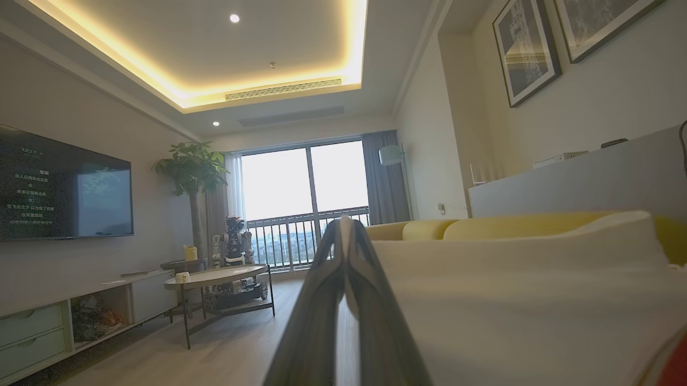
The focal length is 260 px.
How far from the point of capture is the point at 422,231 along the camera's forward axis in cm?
215.3

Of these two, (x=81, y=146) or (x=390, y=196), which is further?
(x=390, y=196)

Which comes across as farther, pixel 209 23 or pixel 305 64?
pixel 305 64

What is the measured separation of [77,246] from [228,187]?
7.235 ft

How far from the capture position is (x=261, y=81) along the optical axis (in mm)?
3233

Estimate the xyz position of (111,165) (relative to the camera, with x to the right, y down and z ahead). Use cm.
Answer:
(-210.7, -35.0, 229.9)

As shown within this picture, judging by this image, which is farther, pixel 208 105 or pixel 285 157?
pixel 285 157

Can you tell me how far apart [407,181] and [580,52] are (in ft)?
8.68

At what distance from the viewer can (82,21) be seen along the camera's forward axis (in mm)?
1999

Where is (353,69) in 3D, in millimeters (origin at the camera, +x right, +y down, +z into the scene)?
(113, -1654, 3206)

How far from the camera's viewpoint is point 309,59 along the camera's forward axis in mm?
2934

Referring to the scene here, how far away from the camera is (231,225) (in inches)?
114.22

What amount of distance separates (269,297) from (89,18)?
305.2cm

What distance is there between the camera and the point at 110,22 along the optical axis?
2064 millimetres

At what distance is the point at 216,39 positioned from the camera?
2469 millimetres

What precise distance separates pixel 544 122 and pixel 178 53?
10.504ft

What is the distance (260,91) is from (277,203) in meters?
1.74

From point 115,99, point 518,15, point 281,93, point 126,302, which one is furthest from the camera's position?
point 281,93

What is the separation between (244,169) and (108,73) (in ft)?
7.23

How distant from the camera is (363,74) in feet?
9.69

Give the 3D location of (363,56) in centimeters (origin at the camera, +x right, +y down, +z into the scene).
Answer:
(18.6, -150.6, 265.0)

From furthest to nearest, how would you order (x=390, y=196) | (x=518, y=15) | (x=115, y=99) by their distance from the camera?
(x=390, y=196)
(x=115, y=99)
(x=518, y=15)

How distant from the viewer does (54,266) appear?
5.859ft
